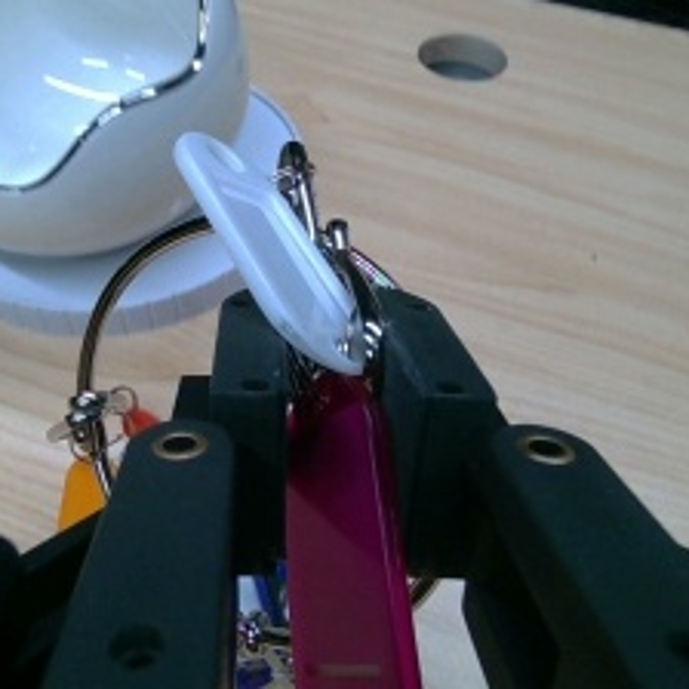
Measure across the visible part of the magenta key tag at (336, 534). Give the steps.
Real size ≈ 1.3 cm
Endpoints: (288, 540), (394, 527)
Size in the image = √((394 − 288)² + (540 − 527)²) = 107 px
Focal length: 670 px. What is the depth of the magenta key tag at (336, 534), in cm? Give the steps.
Distance = focal length × real size ÷ size in the image = 670 × 1.3 ÷ 107 = 8.1 cm
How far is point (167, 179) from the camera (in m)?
0.217
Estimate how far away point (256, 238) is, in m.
0.102
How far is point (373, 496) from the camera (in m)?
0.085
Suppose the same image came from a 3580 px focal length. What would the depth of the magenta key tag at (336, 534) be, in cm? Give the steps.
Distance = focal length × real size ÷ size in the image = 3580 × 1.3 ÷ 107 = 43.5 cm
